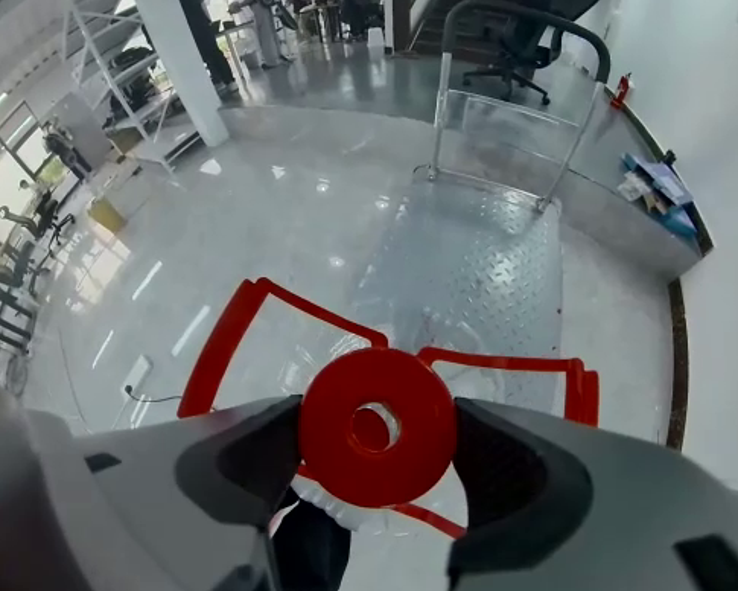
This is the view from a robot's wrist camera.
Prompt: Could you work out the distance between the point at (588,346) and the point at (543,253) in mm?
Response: ~454 mm

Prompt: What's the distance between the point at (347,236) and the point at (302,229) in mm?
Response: ~240 mm

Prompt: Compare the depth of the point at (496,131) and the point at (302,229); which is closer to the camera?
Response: The point at (496,131)

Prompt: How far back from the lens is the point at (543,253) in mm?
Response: ~676 mm

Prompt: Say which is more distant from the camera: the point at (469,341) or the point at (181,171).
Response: The point at (181,171)

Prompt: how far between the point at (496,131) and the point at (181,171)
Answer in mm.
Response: ~2405 mm

